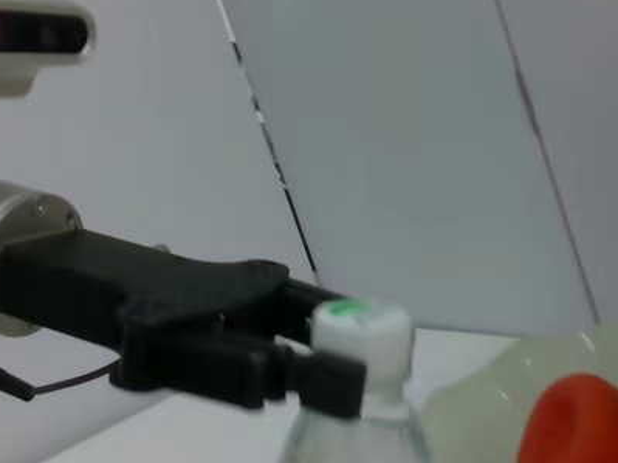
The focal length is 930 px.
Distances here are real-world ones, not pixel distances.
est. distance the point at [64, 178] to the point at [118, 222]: 2.7 inches
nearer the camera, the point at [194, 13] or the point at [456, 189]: The point at [456, 189]
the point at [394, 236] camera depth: 34.2 inches
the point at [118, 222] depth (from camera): 37.0 inches
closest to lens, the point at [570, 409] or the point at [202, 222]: The point at [570, 409]
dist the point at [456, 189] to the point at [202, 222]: 12.6 inches
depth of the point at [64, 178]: 36.0 inches
